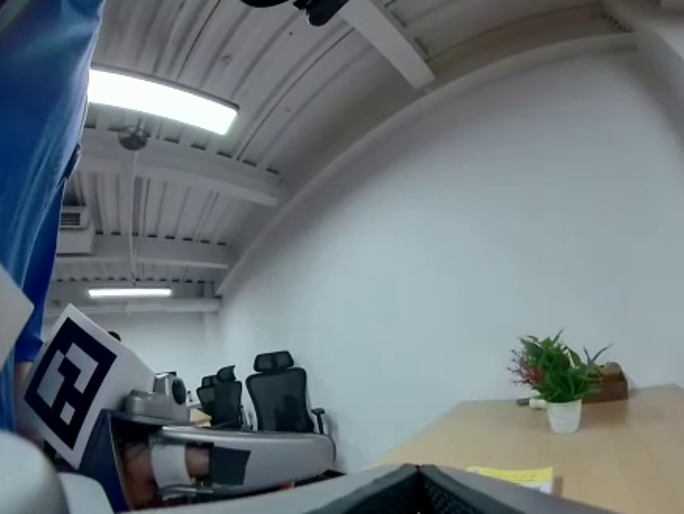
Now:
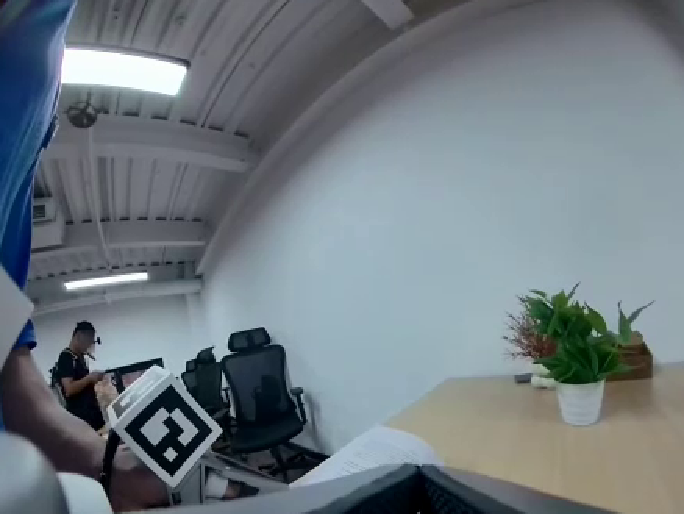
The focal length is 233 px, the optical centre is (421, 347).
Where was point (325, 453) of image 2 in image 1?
[343, 471]
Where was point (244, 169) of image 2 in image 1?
[273, 203]
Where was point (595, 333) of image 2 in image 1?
[574, 366]
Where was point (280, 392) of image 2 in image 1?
[300, 412]
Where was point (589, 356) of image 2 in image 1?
[568, 383]
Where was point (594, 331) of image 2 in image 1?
[573, 365]
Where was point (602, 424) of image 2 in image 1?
[581, 433]
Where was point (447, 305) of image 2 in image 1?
[460, 340]
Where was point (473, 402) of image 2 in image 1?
[483, 420]
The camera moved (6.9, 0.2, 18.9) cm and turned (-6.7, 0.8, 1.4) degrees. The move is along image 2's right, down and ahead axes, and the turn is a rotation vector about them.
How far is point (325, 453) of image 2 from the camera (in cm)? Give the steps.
Same point in image 1: (343, 471)
Lens distortion: too large to triangulate
Depth ≈ 173.1 cm
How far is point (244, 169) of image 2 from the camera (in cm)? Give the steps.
Same point in image 1: (273, 203)
Lens distortion: too large to triangulate
Depth ≈ 151.9 cm
